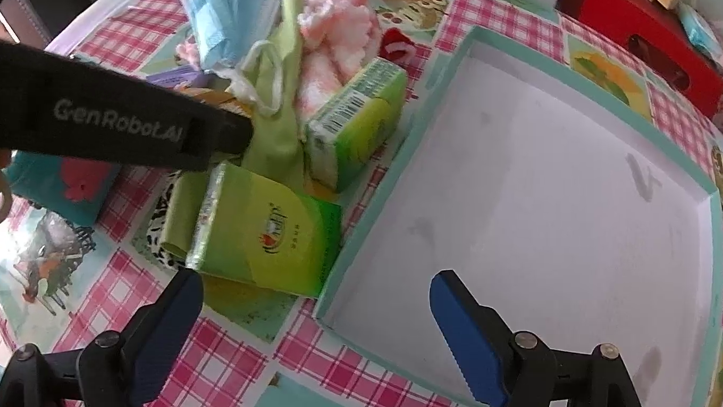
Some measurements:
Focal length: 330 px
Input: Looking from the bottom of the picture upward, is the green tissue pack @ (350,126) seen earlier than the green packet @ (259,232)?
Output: no
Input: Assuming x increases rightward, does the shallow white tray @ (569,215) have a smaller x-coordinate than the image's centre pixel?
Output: no
